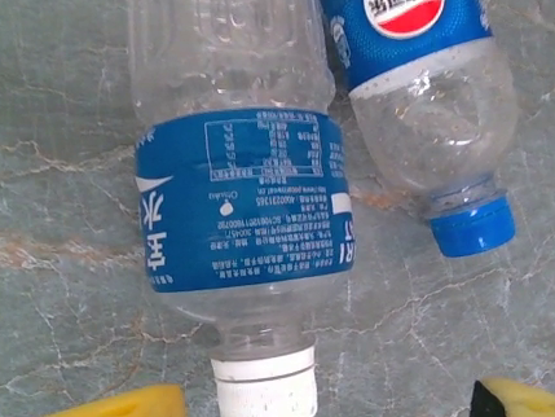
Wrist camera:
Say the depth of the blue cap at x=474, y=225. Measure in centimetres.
Approximately 17.9 centimetres
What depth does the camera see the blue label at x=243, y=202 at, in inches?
Approximately 5.1 inches
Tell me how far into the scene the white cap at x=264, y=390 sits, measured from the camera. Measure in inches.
Approximately 5.6 inches
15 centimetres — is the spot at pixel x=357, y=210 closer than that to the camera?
No
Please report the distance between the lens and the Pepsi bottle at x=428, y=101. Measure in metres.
Approximately 0.167 metres
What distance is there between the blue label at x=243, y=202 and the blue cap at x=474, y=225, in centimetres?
Approximately 9.4 centimetres
